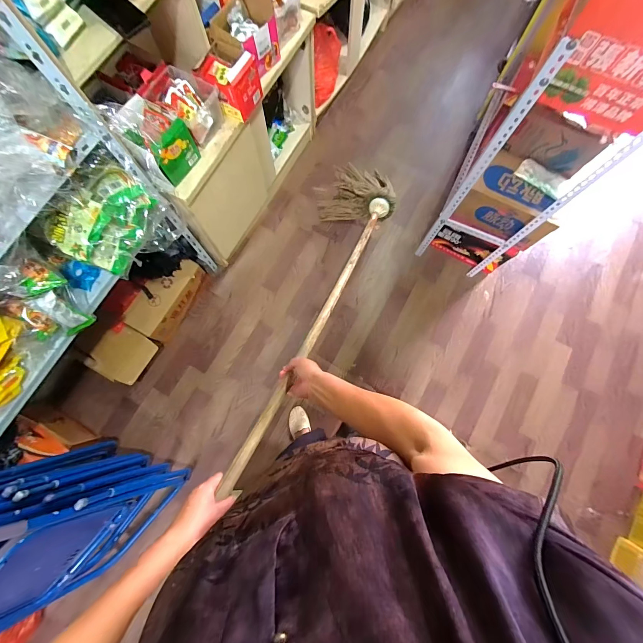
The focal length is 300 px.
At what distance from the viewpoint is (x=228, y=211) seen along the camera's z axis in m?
1.289

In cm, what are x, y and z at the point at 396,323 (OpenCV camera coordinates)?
(38.0, 1.1, 152.6)

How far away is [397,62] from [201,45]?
1.552 metres

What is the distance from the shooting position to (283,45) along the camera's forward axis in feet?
3.768

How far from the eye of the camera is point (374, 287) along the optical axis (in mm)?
1553

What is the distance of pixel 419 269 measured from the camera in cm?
157.7

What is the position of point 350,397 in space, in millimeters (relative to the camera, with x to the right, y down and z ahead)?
(50, 131, 520)

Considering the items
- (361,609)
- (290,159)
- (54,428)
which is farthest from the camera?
(290,159)

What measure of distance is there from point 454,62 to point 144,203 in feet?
6.911

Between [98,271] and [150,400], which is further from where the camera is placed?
[150,400]

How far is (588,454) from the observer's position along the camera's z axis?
1431 millimetres

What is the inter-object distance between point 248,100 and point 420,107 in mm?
1311

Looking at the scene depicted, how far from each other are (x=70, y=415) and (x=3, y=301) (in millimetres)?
756

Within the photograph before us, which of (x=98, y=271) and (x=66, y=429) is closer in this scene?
(x=98, y=271)

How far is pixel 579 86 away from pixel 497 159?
563mm

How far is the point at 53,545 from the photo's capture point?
2.768ft

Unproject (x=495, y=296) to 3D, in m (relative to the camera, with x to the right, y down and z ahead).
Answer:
(0.887, -0.126, 1.543)

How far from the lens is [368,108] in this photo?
187.9cm

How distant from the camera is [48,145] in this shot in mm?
637

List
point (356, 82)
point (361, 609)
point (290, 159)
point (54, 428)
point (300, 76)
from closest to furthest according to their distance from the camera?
point (361, 609) → point (54, 428) → point (300, 76) → point (290, 159) → point (356, 82)

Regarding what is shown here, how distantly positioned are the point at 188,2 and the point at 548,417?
2.115 meters

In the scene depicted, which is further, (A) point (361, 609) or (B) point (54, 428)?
(B) point (54, 428)

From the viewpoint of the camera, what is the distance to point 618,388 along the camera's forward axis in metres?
1.461
